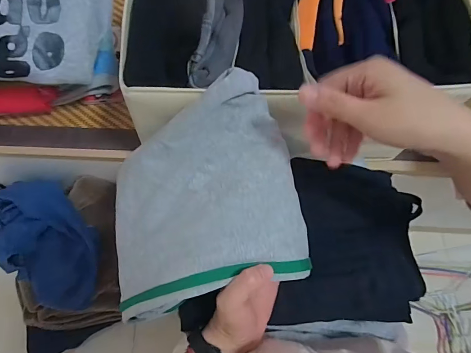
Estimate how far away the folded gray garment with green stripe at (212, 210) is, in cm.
35.3
